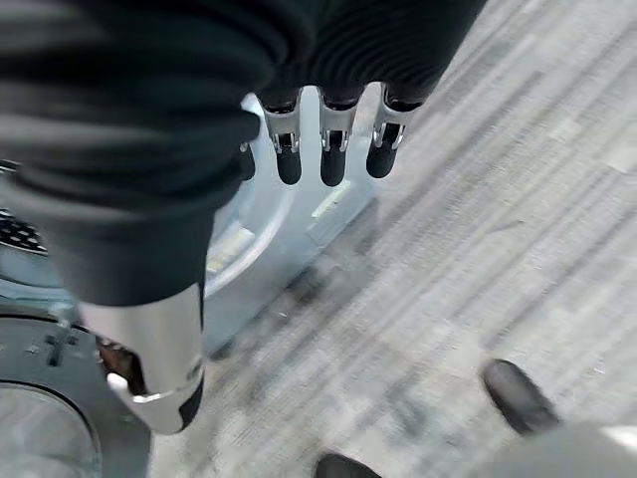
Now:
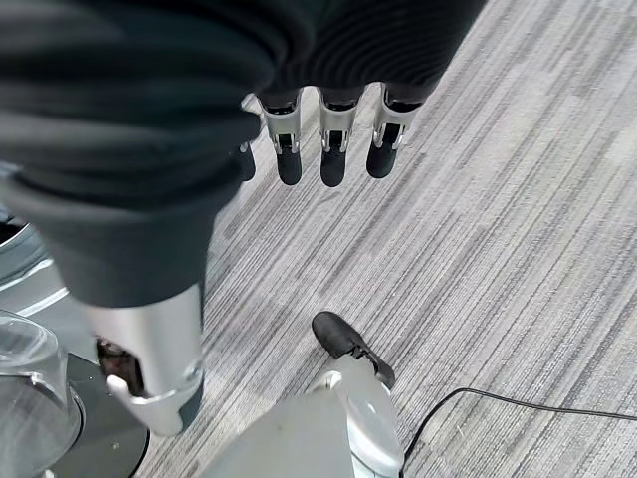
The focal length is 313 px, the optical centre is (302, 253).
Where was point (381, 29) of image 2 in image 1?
on the gripper
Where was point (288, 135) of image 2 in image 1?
on the gripper
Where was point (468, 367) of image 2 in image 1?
out of view
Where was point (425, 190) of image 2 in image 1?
out of view
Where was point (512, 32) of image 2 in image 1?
out of view
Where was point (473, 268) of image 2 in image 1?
out of view
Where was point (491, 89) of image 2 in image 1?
out of view
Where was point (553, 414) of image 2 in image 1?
out of view
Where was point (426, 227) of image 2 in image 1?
out of view
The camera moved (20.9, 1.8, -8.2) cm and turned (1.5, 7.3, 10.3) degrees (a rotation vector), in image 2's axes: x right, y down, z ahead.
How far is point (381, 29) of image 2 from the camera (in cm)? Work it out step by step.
In image 1: it moves with the camera, so can't triangulate
Depth by eye ≈ 6.9 cm
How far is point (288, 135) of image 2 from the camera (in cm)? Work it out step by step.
In image 1: it moves with the camera, so can't triangulate
Depth by eye ≈ 15.7 cm
